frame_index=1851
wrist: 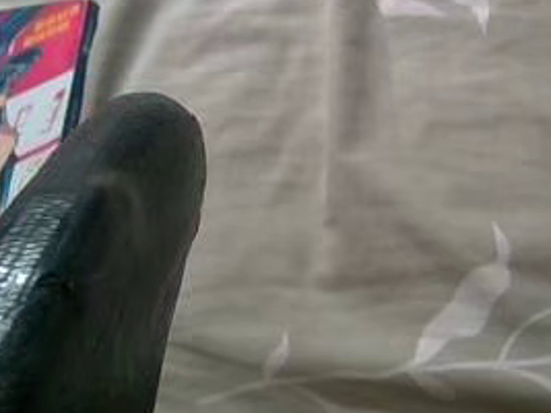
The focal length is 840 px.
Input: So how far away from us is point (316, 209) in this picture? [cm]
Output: approx. 40.5 cm
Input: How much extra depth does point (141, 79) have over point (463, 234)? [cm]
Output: approx. 9.9 cm
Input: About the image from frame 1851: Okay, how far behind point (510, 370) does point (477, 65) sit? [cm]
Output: approx. 6.0 cm
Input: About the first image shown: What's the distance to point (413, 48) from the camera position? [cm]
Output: approx. 42.3 cm
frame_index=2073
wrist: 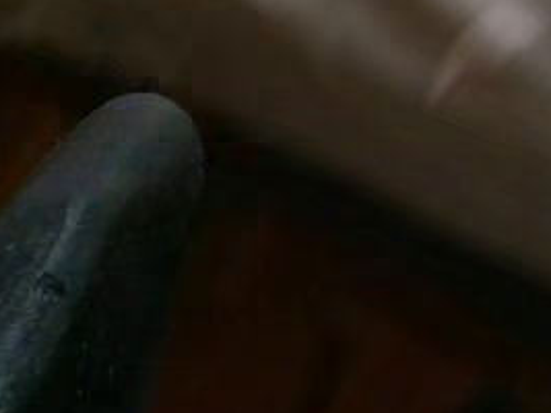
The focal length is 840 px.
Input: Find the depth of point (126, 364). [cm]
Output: approx. 7.8 cm
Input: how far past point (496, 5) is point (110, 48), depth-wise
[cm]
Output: approx. 16.1 cm
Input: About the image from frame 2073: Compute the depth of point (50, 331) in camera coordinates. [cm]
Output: approx. 6.4 cm
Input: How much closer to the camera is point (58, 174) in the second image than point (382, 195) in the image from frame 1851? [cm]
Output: 31.5 cm
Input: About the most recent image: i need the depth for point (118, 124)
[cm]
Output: approx. 9.1 cm
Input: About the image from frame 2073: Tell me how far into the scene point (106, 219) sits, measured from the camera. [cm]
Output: approx. 7.4 cm
